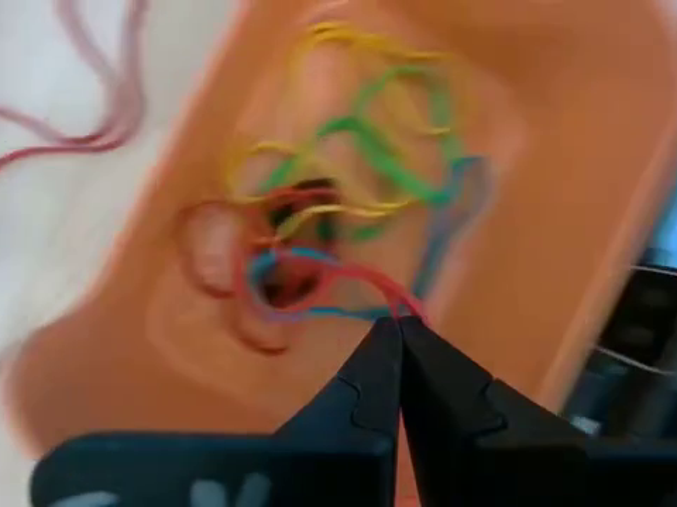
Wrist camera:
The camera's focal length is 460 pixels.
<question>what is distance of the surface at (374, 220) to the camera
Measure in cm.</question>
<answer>19.9 cm</answer>
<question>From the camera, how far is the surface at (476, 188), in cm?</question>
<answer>20.9 cm</answer>
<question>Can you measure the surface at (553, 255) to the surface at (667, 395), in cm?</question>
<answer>7.9 cm</answer>
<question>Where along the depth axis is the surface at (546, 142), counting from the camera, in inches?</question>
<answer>7.7 in</answer>
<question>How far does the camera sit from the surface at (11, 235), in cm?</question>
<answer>18.4 cm</answer>
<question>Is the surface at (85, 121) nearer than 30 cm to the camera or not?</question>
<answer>yes</answer>
